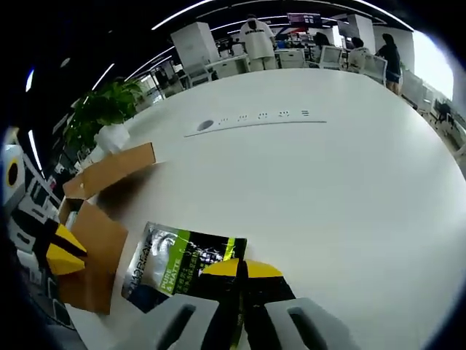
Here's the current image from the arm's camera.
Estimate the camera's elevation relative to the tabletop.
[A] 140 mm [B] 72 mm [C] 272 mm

[A]

